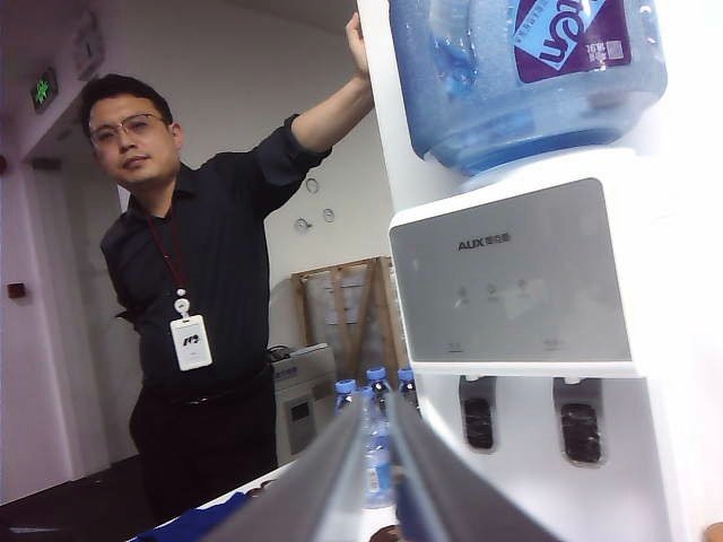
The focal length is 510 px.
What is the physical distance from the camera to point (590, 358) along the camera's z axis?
420mm

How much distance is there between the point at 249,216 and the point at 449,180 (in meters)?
0.576

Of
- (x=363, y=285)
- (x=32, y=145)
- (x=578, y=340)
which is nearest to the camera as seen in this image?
(x=578, y=340)

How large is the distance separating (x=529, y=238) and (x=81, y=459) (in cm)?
358.0

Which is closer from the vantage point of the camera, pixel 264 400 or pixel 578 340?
pixel 578 340

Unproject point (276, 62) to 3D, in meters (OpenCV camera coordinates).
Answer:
(-0.566, -1.278, 3.180)

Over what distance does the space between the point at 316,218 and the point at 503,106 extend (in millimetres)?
2316

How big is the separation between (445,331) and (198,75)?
2783 millimetres

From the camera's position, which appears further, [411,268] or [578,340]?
[411,268]

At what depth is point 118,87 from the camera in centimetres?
110.6

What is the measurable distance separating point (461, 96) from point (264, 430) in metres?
0.999

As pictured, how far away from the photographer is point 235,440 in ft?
3.923

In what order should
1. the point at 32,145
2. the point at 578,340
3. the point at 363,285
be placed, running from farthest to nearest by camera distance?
the point at 32,145, the point at 363,285, the point at 578,340

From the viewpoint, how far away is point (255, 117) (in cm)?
301.9

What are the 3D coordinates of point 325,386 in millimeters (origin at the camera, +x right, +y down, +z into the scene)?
(-174, 484, 2123)

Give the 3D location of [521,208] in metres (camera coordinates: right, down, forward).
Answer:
(0.134, -0.054, 0.448)

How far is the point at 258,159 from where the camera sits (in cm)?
110.2

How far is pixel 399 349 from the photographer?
2.192 m

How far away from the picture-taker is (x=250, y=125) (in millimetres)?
2988

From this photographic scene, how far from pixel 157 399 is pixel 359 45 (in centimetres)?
86.0

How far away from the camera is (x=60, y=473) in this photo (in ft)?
10.279

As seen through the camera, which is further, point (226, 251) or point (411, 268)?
point (226, 251)

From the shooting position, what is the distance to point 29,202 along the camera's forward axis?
326.5 cm
